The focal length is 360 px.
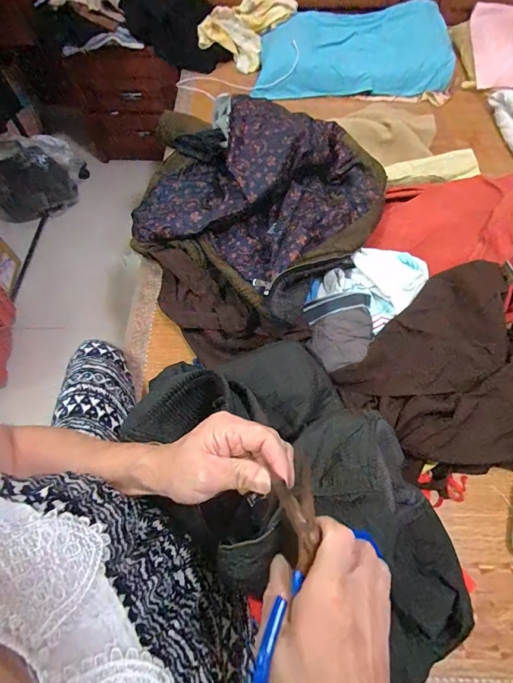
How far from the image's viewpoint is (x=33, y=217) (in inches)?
56.41

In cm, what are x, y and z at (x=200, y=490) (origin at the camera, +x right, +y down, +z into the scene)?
(-4.5, 11.8, 29.3)

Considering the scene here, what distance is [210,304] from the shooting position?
763 mm

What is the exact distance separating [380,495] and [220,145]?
875mm

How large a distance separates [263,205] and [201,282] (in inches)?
9.11

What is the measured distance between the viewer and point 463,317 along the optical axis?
0.645 m

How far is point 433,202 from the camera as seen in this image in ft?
2.559

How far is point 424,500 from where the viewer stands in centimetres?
56.3

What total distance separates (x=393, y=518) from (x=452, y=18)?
1837 millimetres

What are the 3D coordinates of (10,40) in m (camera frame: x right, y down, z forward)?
(-0.838, -1.029, 1.172)

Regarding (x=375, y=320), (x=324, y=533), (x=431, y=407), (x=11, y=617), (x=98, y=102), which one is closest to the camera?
(x=11, y=617)

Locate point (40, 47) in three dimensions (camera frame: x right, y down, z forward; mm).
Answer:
(-758, -1033, 1207)

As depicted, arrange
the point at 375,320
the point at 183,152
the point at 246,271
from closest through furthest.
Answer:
the point at 375,320, the point at 246,271, the point at 183,152

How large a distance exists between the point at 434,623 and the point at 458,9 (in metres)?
1.944

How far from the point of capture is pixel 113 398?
0.626m

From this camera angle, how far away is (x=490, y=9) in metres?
1.233

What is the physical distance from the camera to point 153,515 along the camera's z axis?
0.411 m

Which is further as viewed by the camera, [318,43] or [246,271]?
[318,43]

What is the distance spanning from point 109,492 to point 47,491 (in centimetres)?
5.6

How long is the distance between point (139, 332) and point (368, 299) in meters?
0.476

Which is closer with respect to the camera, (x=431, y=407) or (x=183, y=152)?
(x=431, y=407)

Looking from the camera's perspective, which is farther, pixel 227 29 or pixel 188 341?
pixel 227 29

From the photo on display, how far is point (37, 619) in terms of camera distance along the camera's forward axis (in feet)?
0.650
